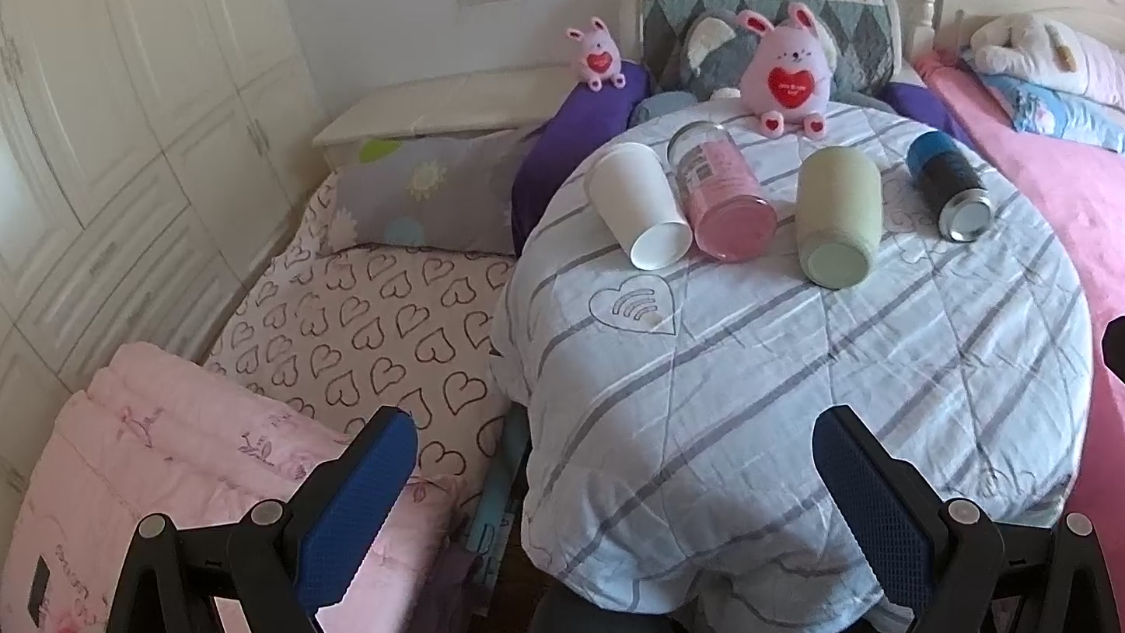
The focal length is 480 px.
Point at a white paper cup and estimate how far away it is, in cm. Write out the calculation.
Pixel: (628, 190)
Endpoints: (611, 147), (662, 267)
Size in the image = sqrt((662 - 611)**2 + (267 - 147)**2) = 130 px
True size ~ 10.8 cm
Distance from the camera = focal length * true size / size in the image = 480 * 10.8 / 130 = 39.9 cm
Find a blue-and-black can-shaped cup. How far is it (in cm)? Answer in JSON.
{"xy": [943, 176], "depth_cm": 36.1}
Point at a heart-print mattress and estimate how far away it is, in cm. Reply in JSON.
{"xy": [347, 334], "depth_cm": 95.7}
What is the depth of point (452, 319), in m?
0.958
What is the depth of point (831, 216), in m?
0.324
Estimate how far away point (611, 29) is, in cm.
122.2
